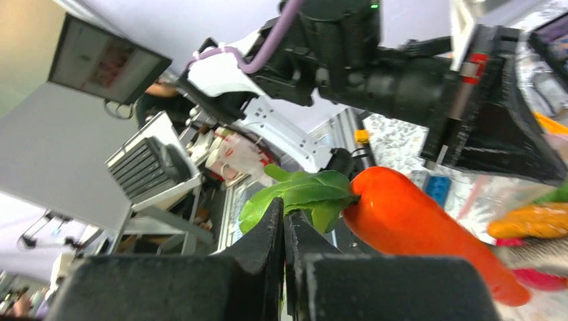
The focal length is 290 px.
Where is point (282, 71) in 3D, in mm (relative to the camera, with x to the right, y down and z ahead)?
(-4, -89, 279)

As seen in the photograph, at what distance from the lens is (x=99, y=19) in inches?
25.95

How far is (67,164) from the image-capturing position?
5.921 feet

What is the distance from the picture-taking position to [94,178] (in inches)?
74.09

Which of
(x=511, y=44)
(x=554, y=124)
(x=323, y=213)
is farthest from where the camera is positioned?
(x=554, y=124)

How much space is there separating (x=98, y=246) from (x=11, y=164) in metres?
0.737

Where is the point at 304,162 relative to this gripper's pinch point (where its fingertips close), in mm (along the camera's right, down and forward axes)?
(36, -20, 436)

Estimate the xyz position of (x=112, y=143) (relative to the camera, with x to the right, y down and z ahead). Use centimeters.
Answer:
(-120.0, -14.1, 198.4)

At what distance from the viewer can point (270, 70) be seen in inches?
11.14

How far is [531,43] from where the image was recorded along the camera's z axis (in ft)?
1.759

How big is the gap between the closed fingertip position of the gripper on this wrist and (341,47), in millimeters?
126

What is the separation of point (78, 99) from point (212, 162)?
1566mm

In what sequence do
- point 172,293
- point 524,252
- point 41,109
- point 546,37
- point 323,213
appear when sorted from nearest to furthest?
point 172,293, point 323,213, point 524,252, point 546,37, point 41,109

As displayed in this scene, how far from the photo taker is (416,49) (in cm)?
23.2

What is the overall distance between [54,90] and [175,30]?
5.654 ft

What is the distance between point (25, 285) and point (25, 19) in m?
2.021

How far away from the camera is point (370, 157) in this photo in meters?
0.714

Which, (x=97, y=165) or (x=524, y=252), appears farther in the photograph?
(x=97, y=165)

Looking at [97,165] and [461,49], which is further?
[97,165]

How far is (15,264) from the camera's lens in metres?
2.151

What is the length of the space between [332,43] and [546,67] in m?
0.516

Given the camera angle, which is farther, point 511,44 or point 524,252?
point 524,252

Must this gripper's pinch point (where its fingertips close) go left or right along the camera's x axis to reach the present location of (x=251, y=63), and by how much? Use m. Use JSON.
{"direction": "left", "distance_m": 0.036}

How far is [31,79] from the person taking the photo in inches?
76.92

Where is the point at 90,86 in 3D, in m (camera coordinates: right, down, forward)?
(-0.519, -0.205, 0.759)

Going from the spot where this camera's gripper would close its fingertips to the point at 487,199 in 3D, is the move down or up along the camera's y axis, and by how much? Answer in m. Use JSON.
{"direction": "down", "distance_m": 0.042}
